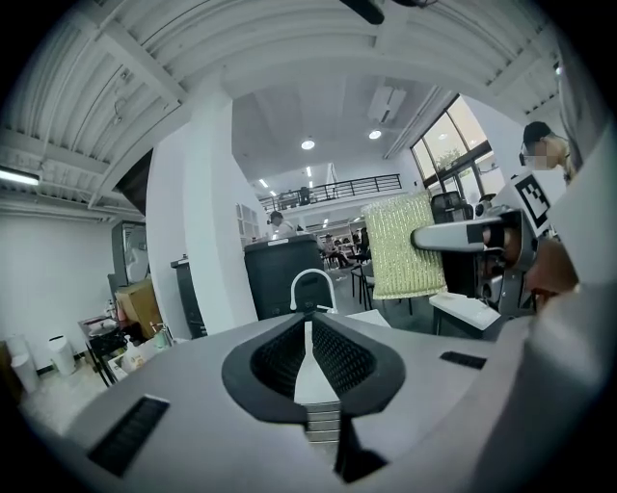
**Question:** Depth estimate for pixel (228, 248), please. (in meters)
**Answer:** around 0.710 meters

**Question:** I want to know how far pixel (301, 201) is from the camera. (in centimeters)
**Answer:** around 617.5 centimeters

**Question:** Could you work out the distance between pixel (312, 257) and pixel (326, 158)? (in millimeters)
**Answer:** around 6175 millimeters

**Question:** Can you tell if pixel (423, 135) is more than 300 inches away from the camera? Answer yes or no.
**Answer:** no

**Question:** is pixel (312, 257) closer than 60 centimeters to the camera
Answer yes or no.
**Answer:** no

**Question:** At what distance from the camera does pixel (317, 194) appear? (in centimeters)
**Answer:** around 617.3 centimeters

